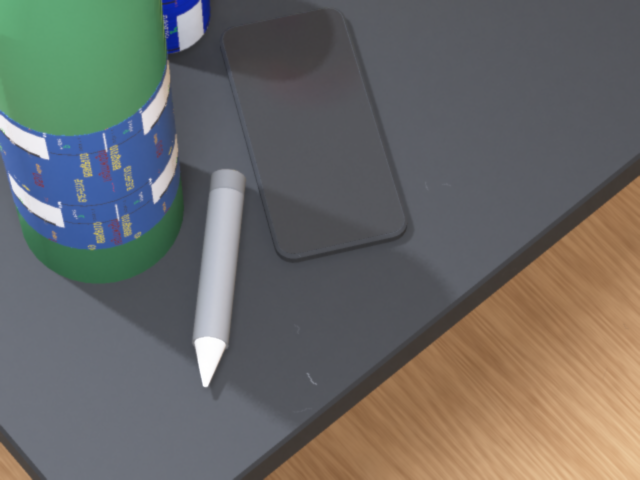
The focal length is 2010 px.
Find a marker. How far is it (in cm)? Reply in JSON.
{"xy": [218, 269], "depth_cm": 104.0}
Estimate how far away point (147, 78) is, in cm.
91.2
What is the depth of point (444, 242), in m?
1.069
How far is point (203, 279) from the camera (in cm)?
104.0
